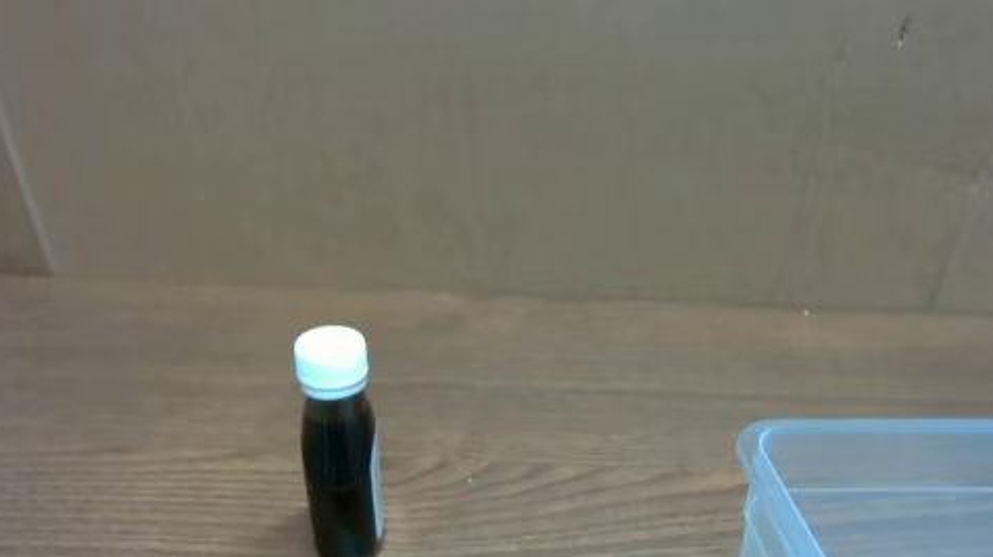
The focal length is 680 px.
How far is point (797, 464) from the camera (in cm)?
26.4
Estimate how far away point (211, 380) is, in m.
0.472
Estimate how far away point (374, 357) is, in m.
0.510
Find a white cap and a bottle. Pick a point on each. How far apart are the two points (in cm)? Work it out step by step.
White cap: at (328, 345), depth ≈ 28.5 cm
Bottle: at (343, 482), depth ≈ 30.0 cm
Difference in the image plane ≈ 6.0 cm
Depth difference = 30.0 - 28.5 = 1.5 cm
Straight-line distance = √(difference in the image plane² + depth difference²) = √(6.0² + 1.5²) = 6.2 cm
